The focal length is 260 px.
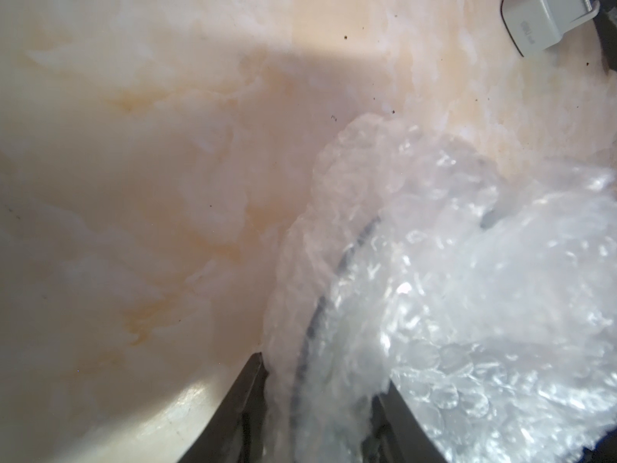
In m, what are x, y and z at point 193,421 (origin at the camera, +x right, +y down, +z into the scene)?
(-0.045, 0.071, 0.105)

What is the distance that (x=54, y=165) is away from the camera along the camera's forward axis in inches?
3.09

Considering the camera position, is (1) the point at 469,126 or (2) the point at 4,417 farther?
(1) the point at 469,126

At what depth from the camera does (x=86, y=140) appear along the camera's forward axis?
82 millimetres

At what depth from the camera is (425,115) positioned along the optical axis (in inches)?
6.24

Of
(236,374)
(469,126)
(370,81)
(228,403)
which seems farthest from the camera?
(469,126)

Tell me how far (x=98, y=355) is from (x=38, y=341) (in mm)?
16

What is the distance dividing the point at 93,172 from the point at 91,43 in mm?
38

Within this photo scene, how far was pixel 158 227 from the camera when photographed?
0.306 ft

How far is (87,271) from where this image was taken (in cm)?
8.5

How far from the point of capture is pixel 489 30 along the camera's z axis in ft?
0.62

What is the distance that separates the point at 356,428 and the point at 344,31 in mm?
152

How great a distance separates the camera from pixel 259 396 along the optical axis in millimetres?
79

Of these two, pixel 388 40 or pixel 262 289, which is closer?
pixel 262 289

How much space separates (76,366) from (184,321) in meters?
0.03

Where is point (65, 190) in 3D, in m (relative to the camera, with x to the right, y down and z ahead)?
(-0.075, -0.012, 0.080)

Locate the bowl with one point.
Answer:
[341, 261]

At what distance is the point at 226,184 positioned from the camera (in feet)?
0.34
